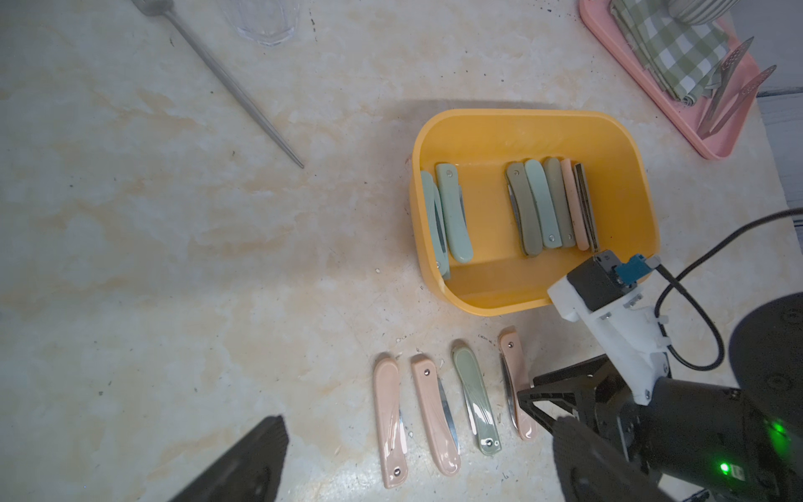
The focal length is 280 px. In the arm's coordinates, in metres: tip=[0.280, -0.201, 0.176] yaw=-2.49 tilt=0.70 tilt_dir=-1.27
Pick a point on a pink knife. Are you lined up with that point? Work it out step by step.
Pink knife: pixel (517, 382)
Spot straight below the gripper: (354, 353)
Gap right in the image ≈ 0.159 m
Gap up in the image ≈ -0.031 m
Image right, in the arm's axes = (cos(yaw), sin(yaw)) = (cos(-2.49), sin(-2.49)) = (-0.795, -0.606)
Image up, in the arm's axes = (-sin(yaw), cos(yaw)) = (0.606, -0.795)
Move = gap right × image right + gap up × image up = 0.159 × (-0.795, -0.606) + (-0.031) × (0.606, -0.795) = (-0.145, -0.072) m
Goal = tip + move = (0.280, -0.201) + (-0.145, -0.072) = (0.135, -0.273) m
Distance to move = √((-0.145)² + (-0.072)²) = 0.162 m
Lined up (within 0.02 m)? 0.162 ≥ 0.02, so no
